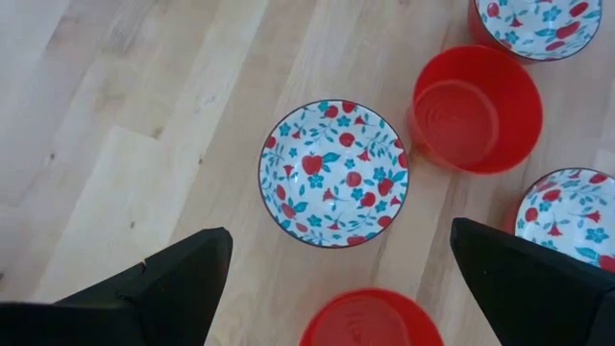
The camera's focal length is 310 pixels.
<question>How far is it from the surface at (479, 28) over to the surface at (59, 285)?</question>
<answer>Around 45.6 cm.</answer>
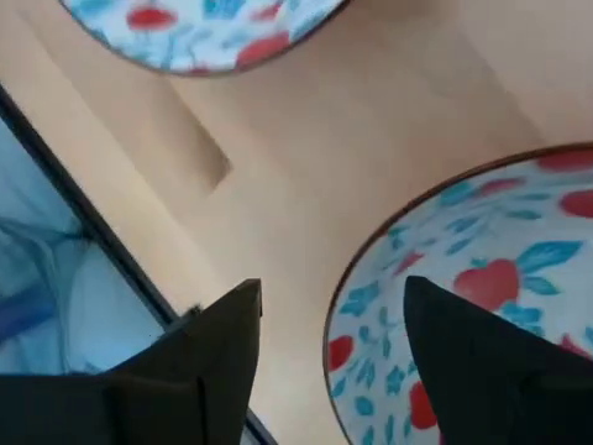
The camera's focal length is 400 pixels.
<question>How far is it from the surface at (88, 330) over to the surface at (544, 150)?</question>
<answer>Around 65.6 cm.</answer>
